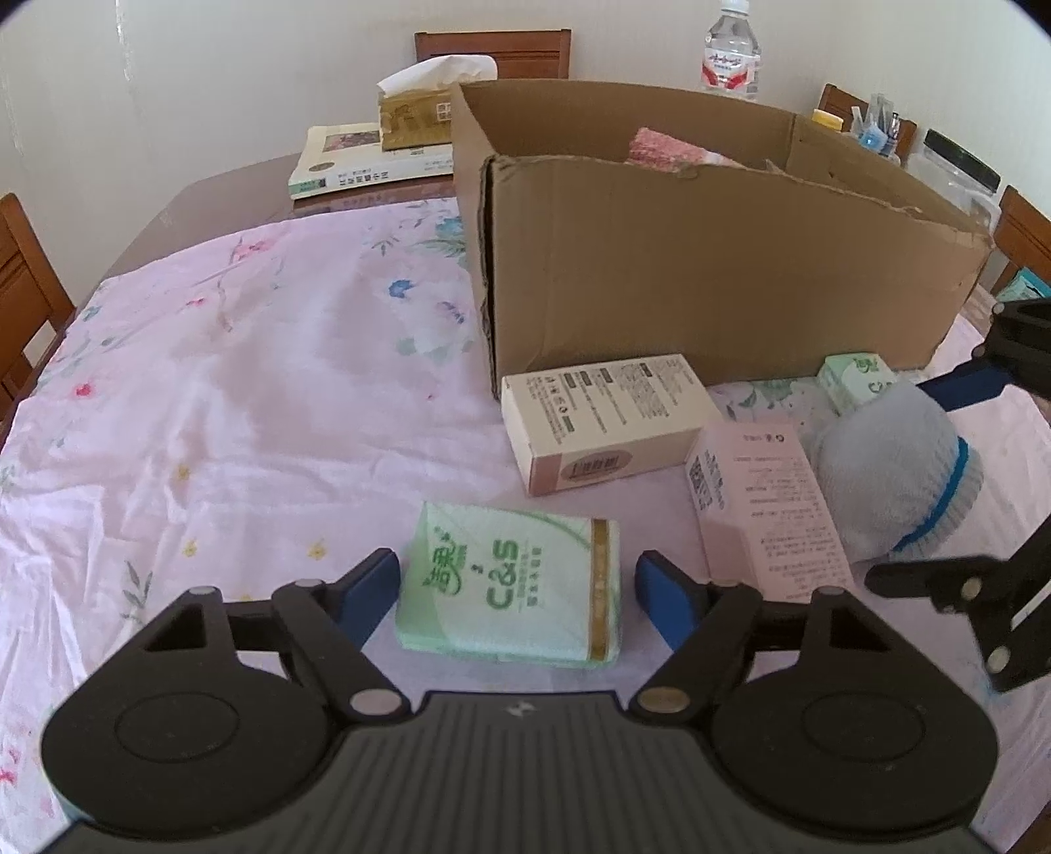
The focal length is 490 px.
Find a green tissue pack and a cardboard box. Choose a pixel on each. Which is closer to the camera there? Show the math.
Green tissue pack: pixel (513, 588), depth ≈ 13.6 cm
Cardboard box: pixel (722, 276), depth ≈ 16.8 cm
Comparison: 13.6 < 16.8
Closer to the camera: green tissue pack
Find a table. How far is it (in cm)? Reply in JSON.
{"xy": [217, 217], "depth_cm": 37.8}
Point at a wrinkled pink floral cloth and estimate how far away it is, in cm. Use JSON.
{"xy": [230, 393], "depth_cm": 20.8}
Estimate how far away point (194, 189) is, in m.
0.466
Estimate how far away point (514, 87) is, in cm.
27.1
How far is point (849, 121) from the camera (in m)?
0.958
